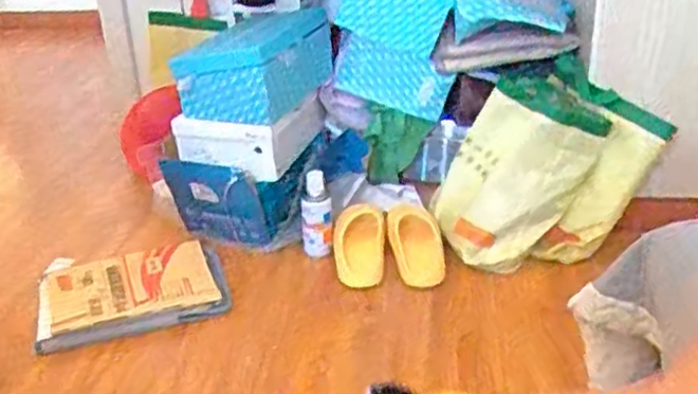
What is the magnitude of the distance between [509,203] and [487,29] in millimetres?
369

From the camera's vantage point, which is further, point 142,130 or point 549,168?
point 142,130

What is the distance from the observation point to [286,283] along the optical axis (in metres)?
1.450

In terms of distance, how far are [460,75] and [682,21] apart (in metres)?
0.447

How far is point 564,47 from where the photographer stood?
5.105 feet

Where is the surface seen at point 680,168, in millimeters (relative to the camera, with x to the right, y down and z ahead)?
(697, -59, 1595)

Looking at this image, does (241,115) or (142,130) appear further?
(142,130)

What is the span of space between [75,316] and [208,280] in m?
0.262

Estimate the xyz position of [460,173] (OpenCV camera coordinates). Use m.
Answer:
(0.234, -0.050, 1.586)

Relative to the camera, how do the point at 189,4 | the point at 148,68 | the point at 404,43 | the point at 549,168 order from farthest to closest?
1. the point at 148,68
2. the point at 189,4
3. the point at 404,43
4. the point at 549,168

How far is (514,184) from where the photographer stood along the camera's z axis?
147.1 cm

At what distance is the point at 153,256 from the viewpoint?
1554 mm

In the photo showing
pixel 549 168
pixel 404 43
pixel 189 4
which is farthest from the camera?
pixel 189 4

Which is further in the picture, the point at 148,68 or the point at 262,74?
the point at 148,68

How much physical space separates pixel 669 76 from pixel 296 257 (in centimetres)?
83.6

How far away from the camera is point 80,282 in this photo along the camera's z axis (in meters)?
1.549

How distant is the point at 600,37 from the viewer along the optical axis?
152.7cm

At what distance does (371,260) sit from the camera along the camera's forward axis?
1505 millimetres

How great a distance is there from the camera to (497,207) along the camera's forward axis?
1482 mm

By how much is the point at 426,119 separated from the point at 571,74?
0.322m

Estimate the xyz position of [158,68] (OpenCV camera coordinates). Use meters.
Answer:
(-0.563, -0.379, 2.232)

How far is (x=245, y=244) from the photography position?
5.294 ft

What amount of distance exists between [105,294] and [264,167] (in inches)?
15.96
